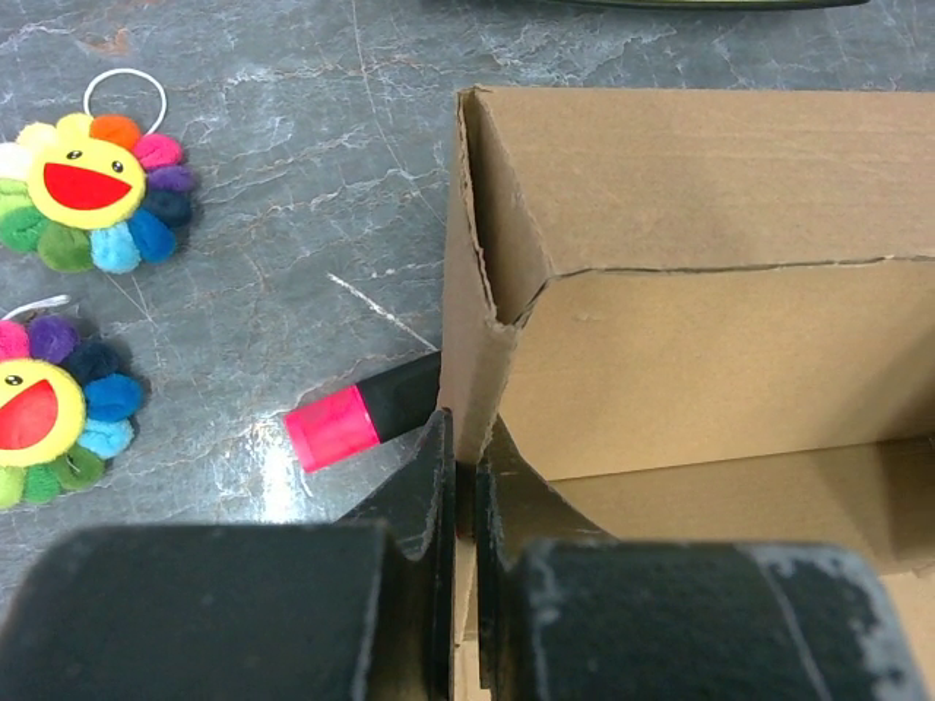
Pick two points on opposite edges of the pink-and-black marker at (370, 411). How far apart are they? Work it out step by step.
Actual span: about 2.6 cm
Edge pixels: (359, 383), (383, 441)
Span in pixels = sqrt((383 - 359)^2 + (441 - 383)^2) = 63 px
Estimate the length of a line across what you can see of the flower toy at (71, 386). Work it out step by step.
Actual span: about 6.4 cm
Edge pixels: (71, 324), (71, 489)
Span in pixels = 489 - 324 = 165 px
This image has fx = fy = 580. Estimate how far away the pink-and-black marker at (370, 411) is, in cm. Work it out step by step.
Distance from the camera = focal length * actual span / span in pixels = 580 * 2.6 / 63 = 23.9 cm
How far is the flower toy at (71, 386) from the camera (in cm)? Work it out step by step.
Distance from the camera = focal length * actual span / span in pixels = 580 * 6.4 / 165 = 22.5 cm
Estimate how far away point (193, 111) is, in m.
0.25
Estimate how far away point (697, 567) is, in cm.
3.3
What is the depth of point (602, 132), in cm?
12.4
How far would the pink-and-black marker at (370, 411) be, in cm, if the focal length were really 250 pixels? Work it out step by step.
Distance from the camera = focal length * actual span / span in pixels = 250 * 2.6 / 63 = 10.3 cm
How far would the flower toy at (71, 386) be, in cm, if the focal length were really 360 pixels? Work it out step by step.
Distance from the camera = focal length * actual span / span in pixels = 360 * 6.4 / 165 = 14.0 cm
